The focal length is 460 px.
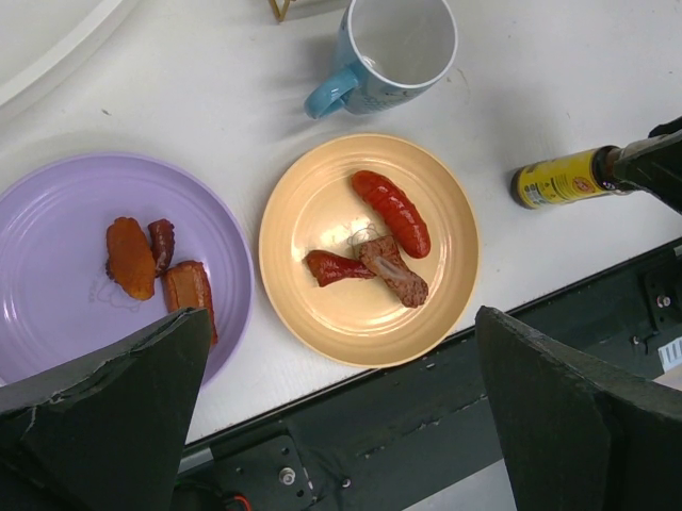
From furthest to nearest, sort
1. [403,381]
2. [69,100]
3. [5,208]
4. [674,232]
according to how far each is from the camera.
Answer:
[674,232] > [403,381] > [69,100] > [5,208]

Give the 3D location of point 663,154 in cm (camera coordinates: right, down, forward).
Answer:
(21.0, -6.5, 29.6)

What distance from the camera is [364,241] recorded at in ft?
1.357

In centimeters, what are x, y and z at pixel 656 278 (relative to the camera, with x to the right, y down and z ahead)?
(35.3, 2.6, 50.7)

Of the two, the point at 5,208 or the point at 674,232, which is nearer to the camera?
the point at 5,208

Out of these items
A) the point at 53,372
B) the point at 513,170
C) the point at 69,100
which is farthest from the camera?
the point at 513,170

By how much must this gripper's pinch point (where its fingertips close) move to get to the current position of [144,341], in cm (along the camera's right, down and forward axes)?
(-4.6, 0.0, -4.1)

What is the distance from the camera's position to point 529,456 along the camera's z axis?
0.105 meters

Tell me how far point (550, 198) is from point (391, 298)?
172 millimetres

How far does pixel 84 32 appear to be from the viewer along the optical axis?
11.19 inches

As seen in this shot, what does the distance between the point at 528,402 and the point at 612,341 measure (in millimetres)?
466

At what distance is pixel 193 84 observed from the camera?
380mm

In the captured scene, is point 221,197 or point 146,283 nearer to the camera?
point 146,283

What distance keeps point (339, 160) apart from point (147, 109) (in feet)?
0.526

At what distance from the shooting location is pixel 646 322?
507 millimetres

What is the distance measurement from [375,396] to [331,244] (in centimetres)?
14.5

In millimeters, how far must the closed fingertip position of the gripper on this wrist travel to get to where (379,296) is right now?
265

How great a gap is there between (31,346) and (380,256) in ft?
0.903

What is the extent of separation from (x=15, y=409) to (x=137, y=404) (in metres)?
0.035

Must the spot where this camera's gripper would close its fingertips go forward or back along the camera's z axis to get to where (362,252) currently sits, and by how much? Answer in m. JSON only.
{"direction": "forward", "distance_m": 0.237}

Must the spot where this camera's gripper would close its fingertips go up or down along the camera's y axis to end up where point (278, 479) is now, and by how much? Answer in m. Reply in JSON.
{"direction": "down", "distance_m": 0.171}

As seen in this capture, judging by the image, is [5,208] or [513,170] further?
[513,170]

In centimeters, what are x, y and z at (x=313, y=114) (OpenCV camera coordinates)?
(-1.9, -10.1, 33.2)

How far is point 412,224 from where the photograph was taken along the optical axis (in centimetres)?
39.9

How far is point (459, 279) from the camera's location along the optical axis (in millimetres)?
425

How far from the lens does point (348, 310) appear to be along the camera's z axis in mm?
404

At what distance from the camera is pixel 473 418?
447 millimetres
